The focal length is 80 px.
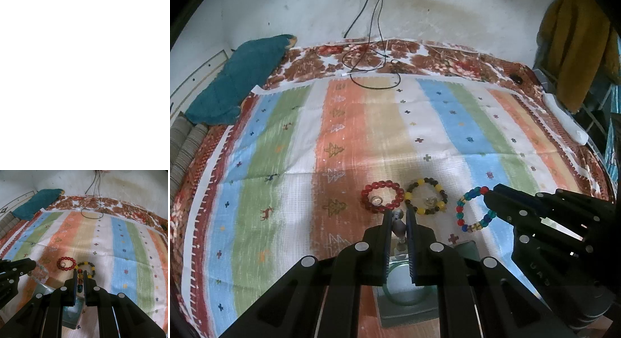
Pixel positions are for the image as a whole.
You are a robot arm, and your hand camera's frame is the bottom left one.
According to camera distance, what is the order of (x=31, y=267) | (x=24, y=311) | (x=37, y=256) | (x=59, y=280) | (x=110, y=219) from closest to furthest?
(x=24, y=311)
(x=31, y=267)
(x=59, y=280)
(x=37, y=256)
(x=110, y=219)

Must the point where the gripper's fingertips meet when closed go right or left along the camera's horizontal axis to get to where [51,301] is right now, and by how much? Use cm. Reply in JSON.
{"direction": "left", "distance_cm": 2.5}

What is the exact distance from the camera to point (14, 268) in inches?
3.14

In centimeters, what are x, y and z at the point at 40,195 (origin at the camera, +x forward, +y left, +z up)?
(61.5, 47.6, 65.8)

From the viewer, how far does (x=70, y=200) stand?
716 mm

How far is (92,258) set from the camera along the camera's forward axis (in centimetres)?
31.9

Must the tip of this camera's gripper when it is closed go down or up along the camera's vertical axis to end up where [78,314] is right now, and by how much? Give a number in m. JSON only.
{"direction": "down", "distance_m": 0.149}

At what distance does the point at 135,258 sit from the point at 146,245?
18.0 cm

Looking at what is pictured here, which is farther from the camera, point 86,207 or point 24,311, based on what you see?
point 86,207

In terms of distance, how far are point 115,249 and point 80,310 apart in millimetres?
292

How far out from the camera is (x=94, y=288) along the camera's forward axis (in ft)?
0.258

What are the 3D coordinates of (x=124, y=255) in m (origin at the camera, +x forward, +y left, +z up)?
(0.327, -0.184, -0.007)

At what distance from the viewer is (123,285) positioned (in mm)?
250

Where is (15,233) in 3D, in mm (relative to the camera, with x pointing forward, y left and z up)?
(441, 547, 165)

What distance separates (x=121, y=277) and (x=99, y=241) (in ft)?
0.646

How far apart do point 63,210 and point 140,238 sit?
64.7 cm

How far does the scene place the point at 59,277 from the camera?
0.268 meters

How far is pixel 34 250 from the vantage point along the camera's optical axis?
13.29 inches

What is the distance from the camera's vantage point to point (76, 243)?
1.214ft

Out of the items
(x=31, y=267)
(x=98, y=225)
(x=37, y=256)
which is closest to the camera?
(x=31, y=267)

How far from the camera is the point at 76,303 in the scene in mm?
214

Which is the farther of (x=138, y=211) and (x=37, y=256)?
(x=138, y=211)

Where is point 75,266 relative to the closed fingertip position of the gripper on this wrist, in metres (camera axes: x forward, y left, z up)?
(0.171, 0.029, -0.011)

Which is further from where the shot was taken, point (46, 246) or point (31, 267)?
point (46, 246)

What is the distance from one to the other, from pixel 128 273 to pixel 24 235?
630mm

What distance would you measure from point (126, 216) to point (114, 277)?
57.4 centimetres

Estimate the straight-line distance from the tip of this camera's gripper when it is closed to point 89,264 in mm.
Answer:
178
